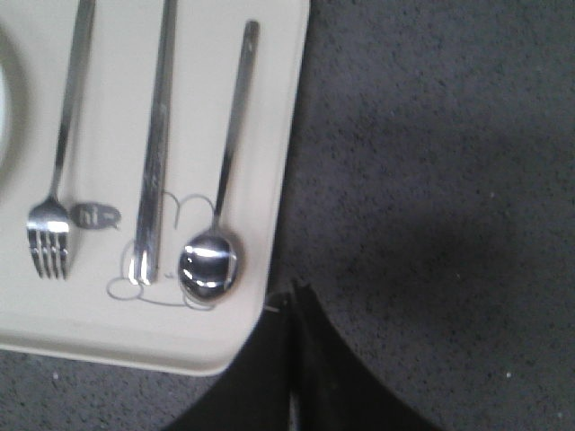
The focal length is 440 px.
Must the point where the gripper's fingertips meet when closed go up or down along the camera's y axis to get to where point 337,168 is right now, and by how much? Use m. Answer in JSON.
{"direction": "up", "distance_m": 0.055}

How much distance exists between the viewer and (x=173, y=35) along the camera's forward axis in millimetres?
286

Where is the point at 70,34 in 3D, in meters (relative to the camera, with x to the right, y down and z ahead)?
(-0.137, -0.110, 0.287)

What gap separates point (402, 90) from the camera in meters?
0.284

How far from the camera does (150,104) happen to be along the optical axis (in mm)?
283

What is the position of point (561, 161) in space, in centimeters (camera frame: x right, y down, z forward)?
(17.4, -2.8, 28.0)

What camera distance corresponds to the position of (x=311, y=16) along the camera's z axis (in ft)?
0.948

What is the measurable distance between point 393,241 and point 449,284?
0.043 metres

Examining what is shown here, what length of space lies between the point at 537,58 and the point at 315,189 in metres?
0.165

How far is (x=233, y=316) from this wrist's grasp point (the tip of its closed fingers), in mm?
164

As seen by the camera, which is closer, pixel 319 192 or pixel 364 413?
pixel 364 413

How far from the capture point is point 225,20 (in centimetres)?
28.7

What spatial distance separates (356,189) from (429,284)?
0.242ft

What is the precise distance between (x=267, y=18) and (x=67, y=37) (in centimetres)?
12.9

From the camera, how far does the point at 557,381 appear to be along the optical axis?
0.885 ft

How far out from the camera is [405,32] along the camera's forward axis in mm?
287

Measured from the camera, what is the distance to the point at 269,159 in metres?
0.279

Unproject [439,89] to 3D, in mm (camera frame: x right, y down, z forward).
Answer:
(99, -74, 284)

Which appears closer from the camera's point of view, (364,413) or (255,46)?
(364,413)

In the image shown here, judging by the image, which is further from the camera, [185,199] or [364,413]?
[185,199]

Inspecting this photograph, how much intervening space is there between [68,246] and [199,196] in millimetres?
86

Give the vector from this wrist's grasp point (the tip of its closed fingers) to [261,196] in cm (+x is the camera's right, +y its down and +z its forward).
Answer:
(-1.7, -3.8, 16.1)

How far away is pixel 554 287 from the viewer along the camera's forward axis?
0.274m

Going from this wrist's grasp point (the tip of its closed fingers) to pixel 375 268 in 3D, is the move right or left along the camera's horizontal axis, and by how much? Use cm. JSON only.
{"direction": "right", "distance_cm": 5.3}
